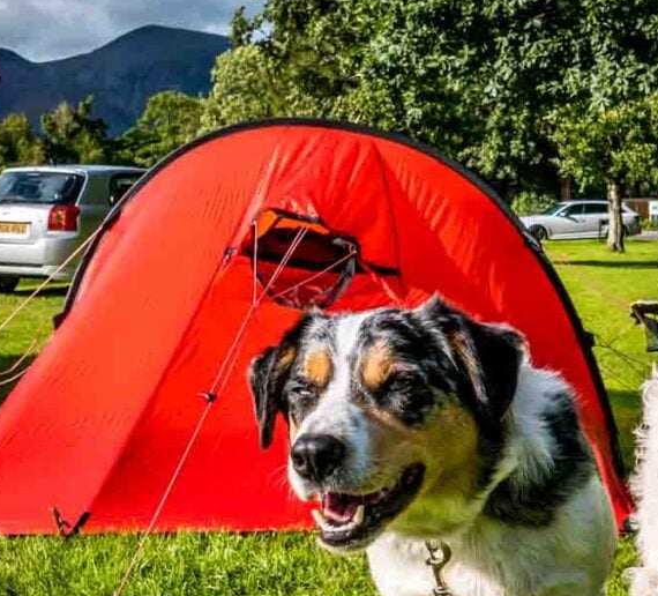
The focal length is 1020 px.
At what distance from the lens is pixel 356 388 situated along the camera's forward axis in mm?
2551

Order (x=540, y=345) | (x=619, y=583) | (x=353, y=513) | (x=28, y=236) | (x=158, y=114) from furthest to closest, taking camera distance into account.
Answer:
(x=158, y=114), (x=28, y=236), (x=540, y=345), (x=619, y=583), (x=353, y=513)

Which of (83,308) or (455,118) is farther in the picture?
(455,118)

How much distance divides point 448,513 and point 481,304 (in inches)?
113

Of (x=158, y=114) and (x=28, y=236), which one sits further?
(x=158, y=114)

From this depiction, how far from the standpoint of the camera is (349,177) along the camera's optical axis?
17.6ft

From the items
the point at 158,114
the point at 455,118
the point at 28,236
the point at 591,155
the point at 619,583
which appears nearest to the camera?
the point at 619,583

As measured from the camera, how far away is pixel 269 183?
5360mm

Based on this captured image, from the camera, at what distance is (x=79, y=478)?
5.10 metres

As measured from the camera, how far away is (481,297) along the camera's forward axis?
17.4 ft

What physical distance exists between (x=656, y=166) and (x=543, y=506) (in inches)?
1427

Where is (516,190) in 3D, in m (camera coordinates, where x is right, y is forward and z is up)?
(8.81, 48.03, 5.04)

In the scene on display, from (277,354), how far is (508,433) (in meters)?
0.69

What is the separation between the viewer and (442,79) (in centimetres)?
1647

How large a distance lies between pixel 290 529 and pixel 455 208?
6.16 feet

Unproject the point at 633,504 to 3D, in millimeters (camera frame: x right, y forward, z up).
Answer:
(1614, 5271, -1091)

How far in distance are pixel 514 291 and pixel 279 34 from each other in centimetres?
2398

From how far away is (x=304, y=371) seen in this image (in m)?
2.69

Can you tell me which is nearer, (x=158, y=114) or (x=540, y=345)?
(x=540, y=345)

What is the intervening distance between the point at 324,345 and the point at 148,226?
2.97 m

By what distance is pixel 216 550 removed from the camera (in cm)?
479

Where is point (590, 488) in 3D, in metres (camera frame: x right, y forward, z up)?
(0.69, 2.65, -0.50)

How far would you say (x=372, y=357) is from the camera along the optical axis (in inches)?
101
